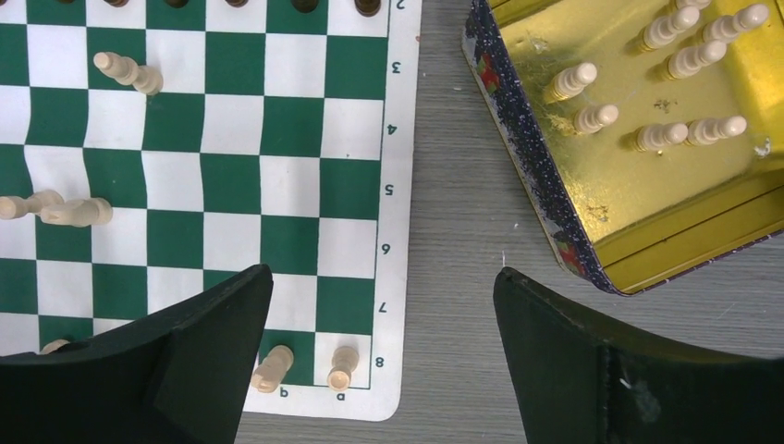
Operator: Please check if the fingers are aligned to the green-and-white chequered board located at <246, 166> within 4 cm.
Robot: No
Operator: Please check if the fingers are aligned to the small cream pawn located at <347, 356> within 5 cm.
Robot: No
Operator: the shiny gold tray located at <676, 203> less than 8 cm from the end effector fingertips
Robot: No
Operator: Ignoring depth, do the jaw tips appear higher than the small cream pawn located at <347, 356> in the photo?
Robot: Yes.
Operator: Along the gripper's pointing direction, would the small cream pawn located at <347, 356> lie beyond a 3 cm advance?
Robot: No
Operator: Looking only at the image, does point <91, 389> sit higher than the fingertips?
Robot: No.
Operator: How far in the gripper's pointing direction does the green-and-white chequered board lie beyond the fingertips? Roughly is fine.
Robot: 11 cm from the fingertips.
